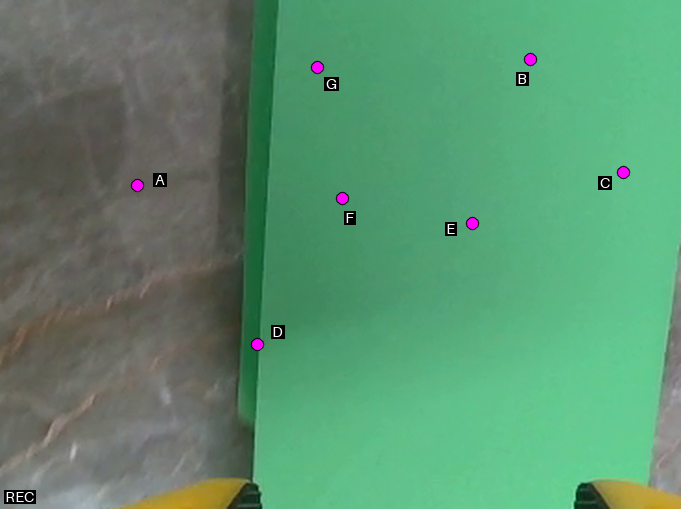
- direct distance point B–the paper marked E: 1.3 inches
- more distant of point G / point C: point C
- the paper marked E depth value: 5.2 inches
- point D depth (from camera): 4.9 inches
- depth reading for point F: 4.8 inches
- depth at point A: 4.8 inches
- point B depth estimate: 5.2 inches
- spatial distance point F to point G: 0.9 inches
